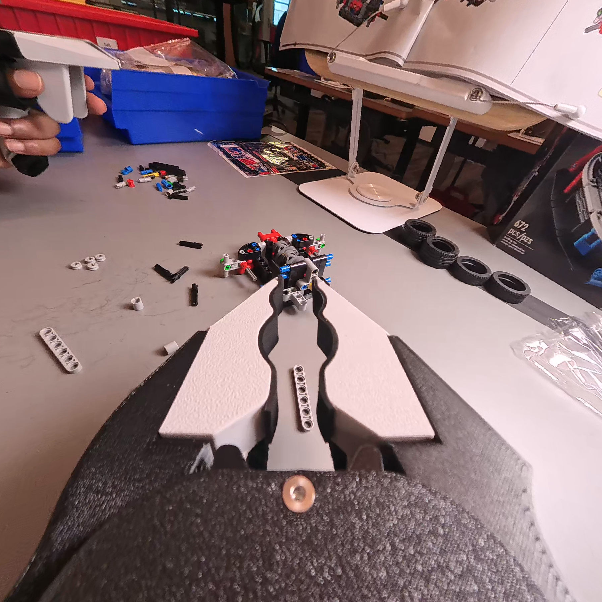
What depth would a depth sensor at the camera report for the spot at (285,85)?

196.9 cm

how far between the spot at (580,324) and the spot at (106,142)

71.0 cm

Camera distance of the spot at (326,423)?

7.4 cm

Estimate the distance that separates the spot at (285,85) and the spot at (395,122).

91.0 cm

So how far is the spot at (418,167) from the spot at (119,601)?

279.3 cm

What's the depth of the spot at (106,142) in this frame?

45.9 cm

Compare the depth of the spot at (119,601) and the spot at (395,122). Which is farther?

the spot at (395,122)

